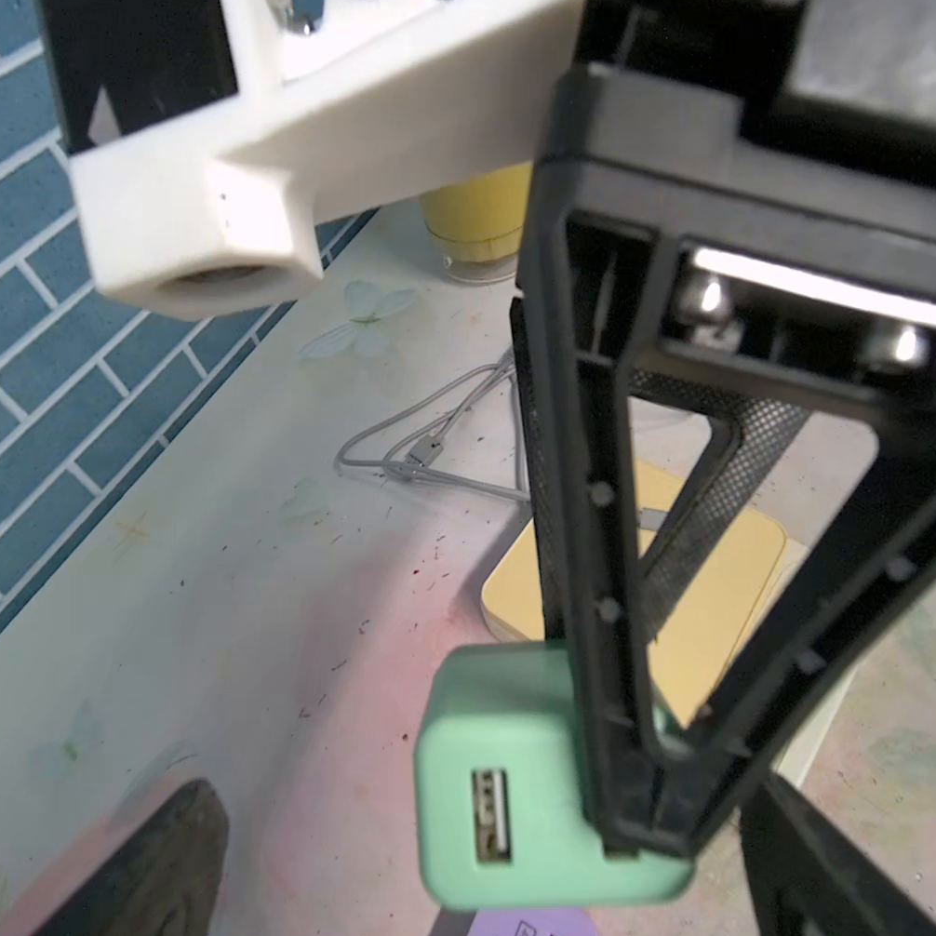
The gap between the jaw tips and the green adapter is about 1.5 centimeters.
